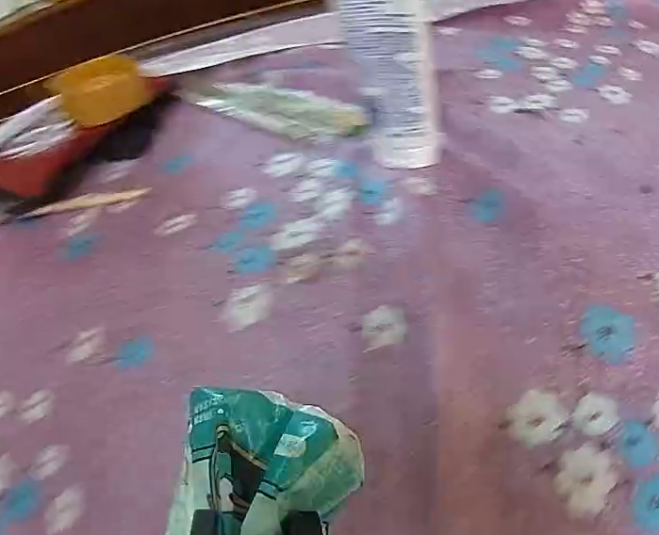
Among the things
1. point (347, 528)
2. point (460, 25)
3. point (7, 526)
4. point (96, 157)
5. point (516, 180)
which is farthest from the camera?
point (460, 25)

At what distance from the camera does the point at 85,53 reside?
2.662 ft

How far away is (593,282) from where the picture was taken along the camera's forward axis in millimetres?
264

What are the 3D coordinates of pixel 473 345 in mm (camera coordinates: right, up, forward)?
(64, -33, 250)

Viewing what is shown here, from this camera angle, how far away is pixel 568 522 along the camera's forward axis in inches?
7.25

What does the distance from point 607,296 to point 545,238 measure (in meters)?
0.048

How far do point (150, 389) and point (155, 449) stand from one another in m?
0.036

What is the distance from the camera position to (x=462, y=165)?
0.346 m

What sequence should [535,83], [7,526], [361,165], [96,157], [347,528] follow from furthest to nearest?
[96,157] → [535,83] → [361,165] → [7,526] → [347,528]

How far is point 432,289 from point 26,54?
2.768 ft

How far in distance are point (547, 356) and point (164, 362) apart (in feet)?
0.603

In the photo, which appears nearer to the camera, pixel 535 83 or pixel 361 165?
pixel 361 165

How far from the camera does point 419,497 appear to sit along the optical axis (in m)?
0.203

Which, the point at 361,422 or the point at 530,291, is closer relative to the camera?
the point at 361,422

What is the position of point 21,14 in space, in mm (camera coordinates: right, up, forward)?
(-476, 442, 790)

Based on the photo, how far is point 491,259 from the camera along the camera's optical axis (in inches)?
11.25

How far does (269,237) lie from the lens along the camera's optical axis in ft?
1.095

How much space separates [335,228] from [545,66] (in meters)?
0.253

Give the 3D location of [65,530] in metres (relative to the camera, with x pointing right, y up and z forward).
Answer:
(-0.117, -0.115, 0.218)

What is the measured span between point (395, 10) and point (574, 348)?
0.194m

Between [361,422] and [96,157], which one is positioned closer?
[361,422]

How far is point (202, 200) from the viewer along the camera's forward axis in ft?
1.246

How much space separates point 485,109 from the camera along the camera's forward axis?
0.394 m
